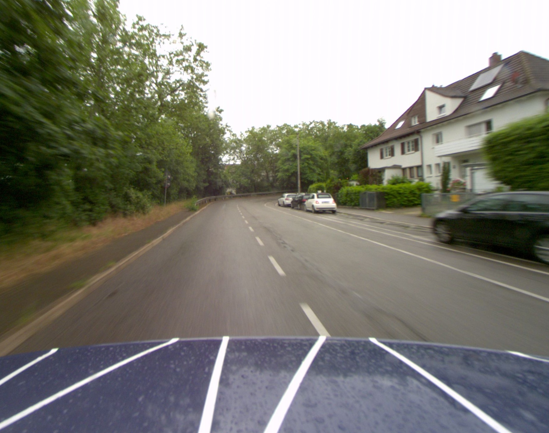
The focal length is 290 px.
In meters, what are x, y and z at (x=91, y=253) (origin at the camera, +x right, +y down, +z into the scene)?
(-4.86, 1.01, 6.92)

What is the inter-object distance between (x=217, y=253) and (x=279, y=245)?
2.18 meters

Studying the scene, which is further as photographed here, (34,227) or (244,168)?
(244,168)

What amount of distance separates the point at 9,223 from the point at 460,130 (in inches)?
1183

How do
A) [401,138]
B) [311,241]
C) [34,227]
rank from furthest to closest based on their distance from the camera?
1. [401,138]
2. [311,241]
3. [34,227]

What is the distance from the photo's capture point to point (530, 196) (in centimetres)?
1098

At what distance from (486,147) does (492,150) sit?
24cm

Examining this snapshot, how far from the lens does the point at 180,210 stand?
22937 millimetres

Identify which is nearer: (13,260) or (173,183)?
(13,260)

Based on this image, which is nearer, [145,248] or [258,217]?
[145,248]

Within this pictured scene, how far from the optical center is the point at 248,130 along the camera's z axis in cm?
6254

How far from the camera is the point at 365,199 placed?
2274 centimetres

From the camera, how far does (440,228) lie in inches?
354

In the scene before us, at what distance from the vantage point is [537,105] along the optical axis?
20614 millimetres

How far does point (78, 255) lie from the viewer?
6.45 metres

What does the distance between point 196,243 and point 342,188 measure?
767 inches

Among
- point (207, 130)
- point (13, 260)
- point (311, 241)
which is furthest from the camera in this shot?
point (207, 130)

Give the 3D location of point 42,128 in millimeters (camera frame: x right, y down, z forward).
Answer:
(-4089, -1535, 4308)

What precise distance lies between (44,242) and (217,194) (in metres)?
46.9

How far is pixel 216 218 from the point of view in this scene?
17.6 meters

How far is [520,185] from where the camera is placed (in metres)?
10.7

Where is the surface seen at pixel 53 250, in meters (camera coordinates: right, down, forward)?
(-5.29, 0.84, 6.11)

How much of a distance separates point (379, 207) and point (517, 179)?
10.4 m
